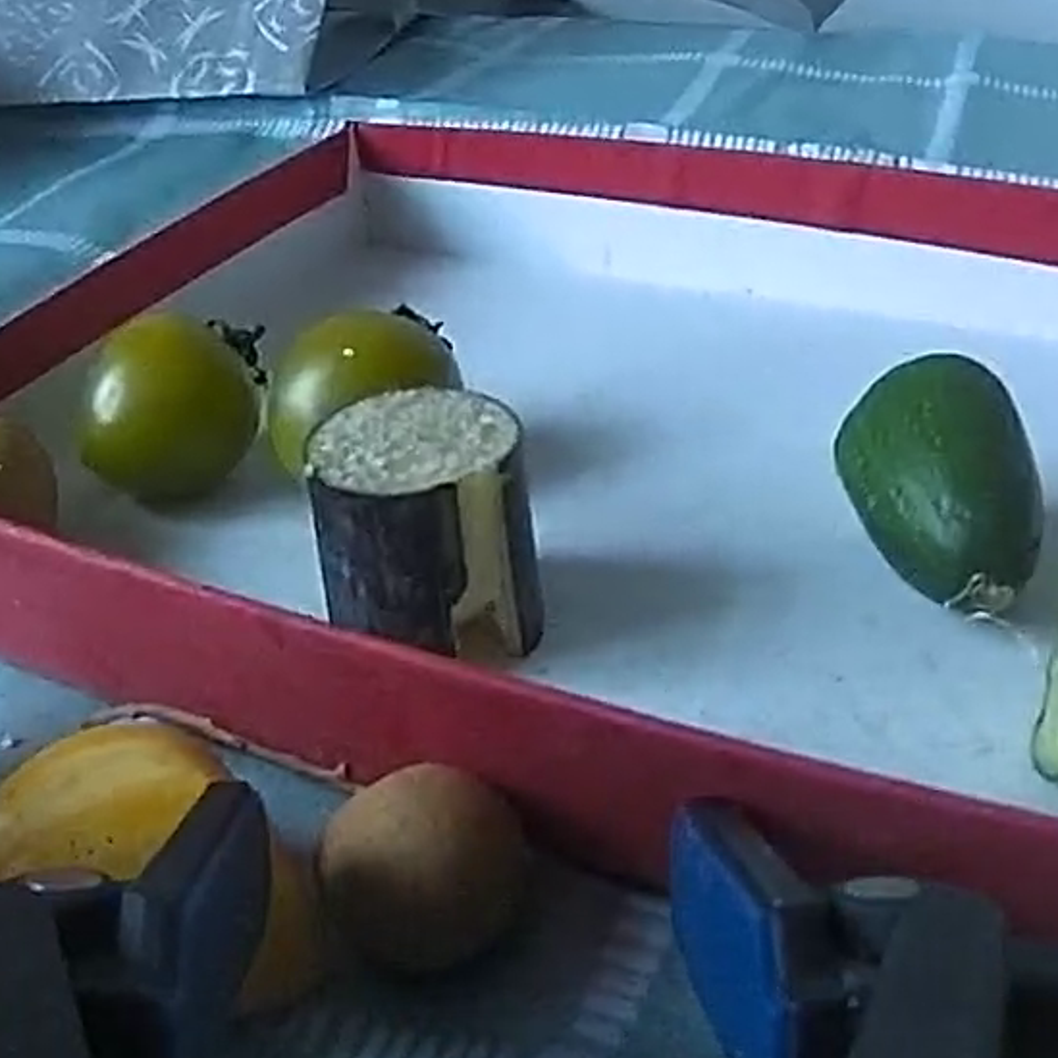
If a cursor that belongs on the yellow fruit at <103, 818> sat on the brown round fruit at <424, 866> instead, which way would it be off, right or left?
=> right
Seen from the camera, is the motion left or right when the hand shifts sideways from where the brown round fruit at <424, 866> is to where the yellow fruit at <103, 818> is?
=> left
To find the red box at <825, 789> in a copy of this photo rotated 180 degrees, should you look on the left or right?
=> left
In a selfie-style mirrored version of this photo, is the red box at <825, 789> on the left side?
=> yes
